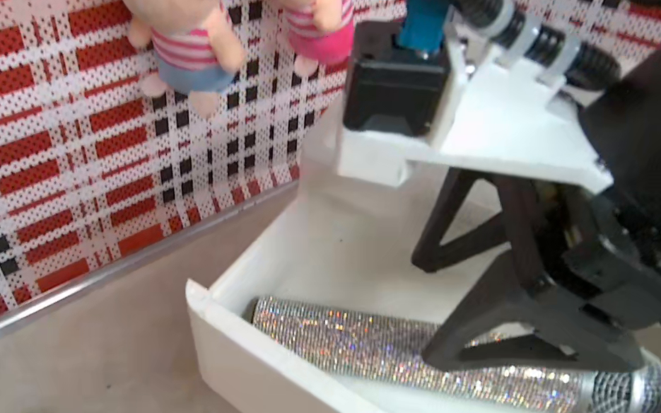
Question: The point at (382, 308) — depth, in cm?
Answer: 37.1 centimeters

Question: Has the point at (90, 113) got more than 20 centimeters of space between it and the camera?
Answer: Yes

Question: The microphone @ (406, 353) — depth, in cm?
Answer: 29.3 centimeters

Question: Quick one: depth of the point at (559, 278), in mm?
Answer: 188 millimeters

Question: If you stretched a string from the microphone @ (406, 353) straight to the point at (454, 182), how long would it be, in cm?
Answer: 10.0 centimeters

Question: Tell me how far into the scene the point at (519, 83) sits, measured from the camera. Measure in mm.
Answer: 183 millimeters

